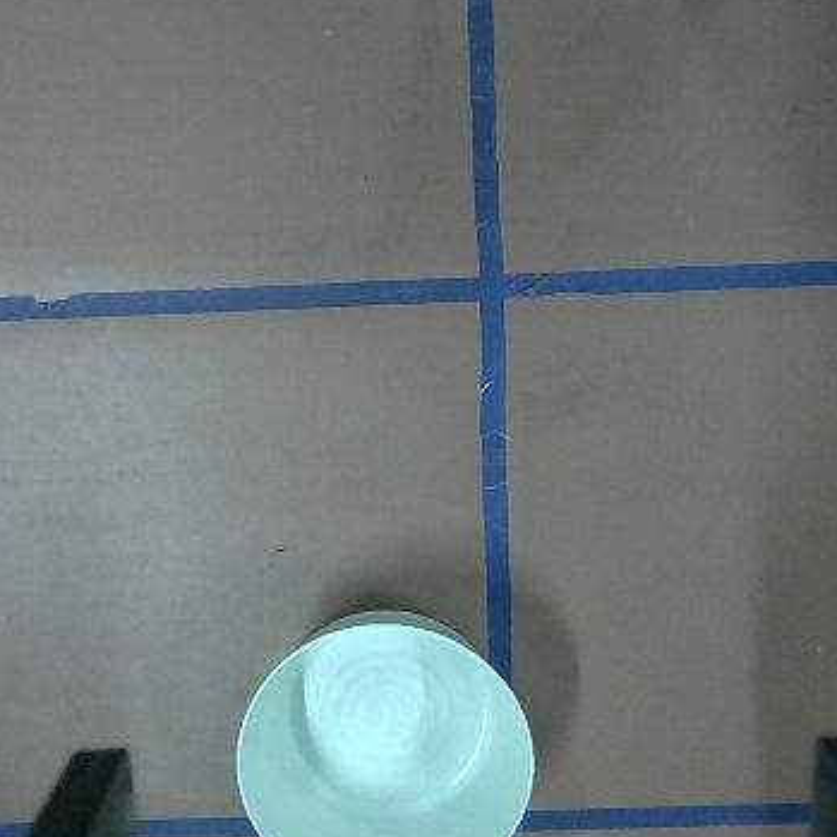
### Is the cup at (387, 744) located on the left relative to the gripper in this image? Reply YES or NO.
YES.

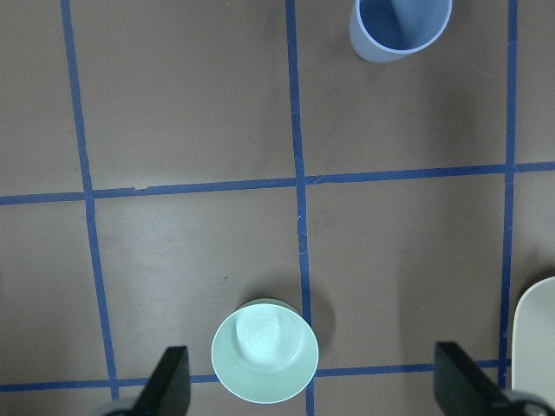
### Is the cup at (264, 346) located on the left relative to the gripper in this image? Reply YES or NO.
YES.

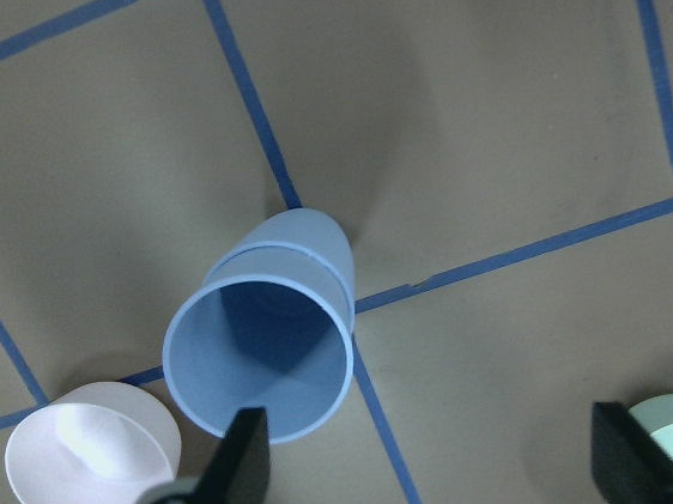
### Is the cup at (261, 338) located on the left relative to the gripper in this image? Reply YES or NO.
YES.

